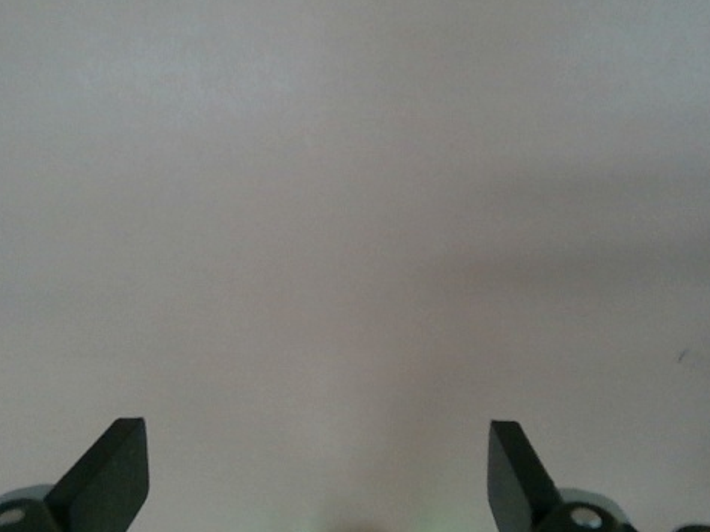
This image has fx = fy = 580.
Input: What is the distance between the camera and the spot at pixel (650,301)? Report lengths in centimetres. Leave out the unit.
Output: 66.4
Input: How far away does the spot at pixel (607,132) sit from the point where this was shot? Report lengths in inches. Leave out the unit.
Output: 24.3
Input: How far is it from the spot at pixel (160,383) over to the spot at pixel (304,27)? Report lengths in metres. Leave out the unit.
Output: 0.452
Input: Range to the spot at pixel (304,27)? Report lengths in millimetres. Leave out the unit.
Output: 600
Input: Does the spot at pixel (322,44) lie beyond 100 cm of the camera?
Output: nope
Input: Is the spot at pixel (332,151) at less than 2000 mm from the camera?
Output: yep
